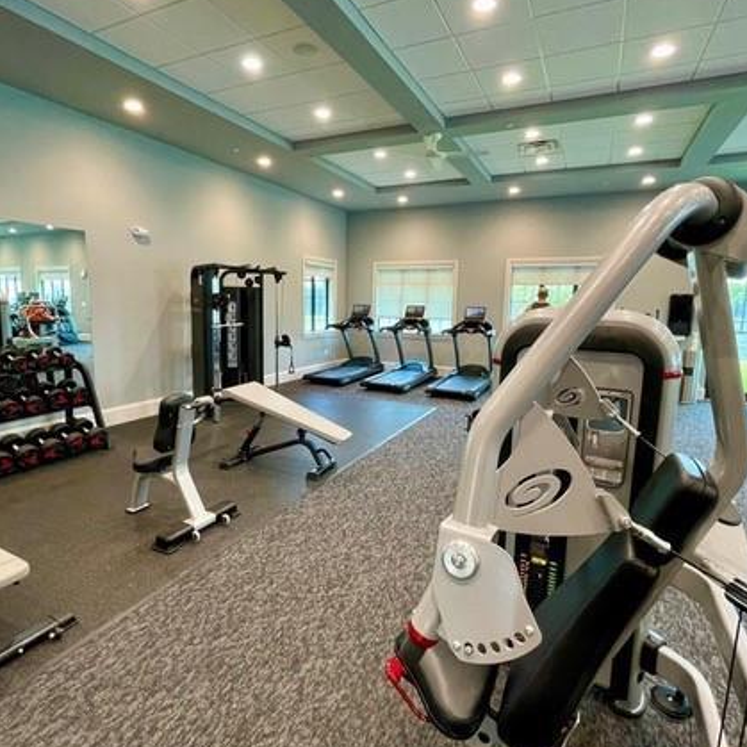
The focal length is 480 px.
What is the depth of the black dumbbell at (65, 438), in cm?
432.4
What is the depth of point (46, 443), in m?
4.141
